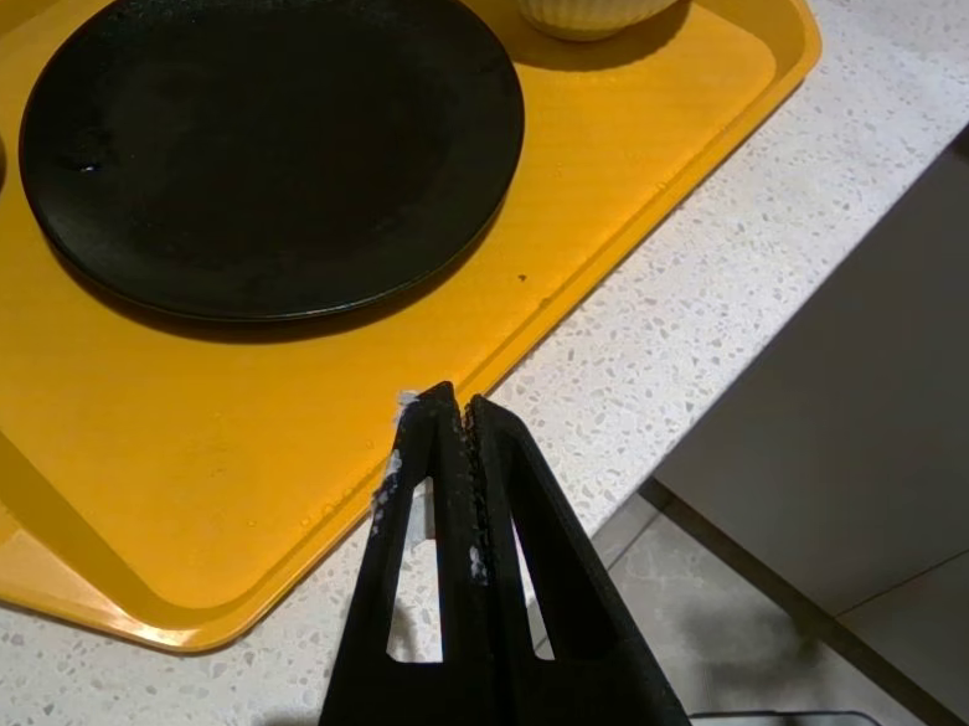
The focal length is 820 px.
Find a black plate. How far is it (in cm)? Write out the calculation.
Pixel: (272, 133)
Edge pixels: (21, 156), (517, 156)
Size in pixels = 517 - 21 = 496 px
Actual size ≈ 19.6 cm
Distance = focal length · actual size / size in pixels = 820 · 19.6 / 496 = 32.4 cm
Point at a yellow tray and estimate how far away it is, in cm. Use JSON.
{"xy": [123, 466], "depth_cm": 28.3}
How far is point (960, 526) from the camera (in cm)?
74.6
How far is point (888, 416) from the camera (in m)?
0.720
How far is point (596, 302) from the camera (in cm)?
31.2
